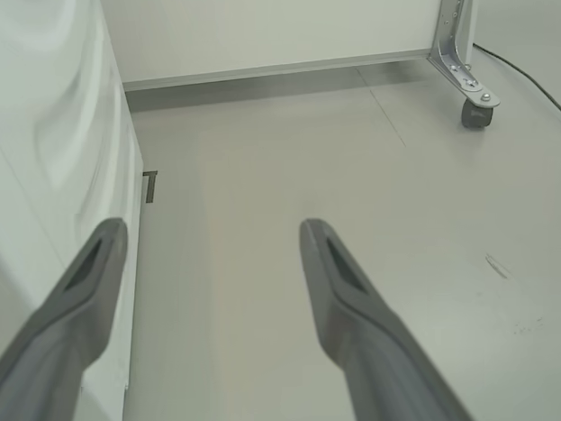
The distance between the lens and the spot at pixel column 0, row 69 is 21.1 cm.
Of the spot at pixel column 296, row 39 and the spot at pixel column 429, row 304, the one in front from the camera's view is the spot at pixel column 429, row 304.
The range from the camera to the spot at pixel column 284, row 270 is 53.9 cm.
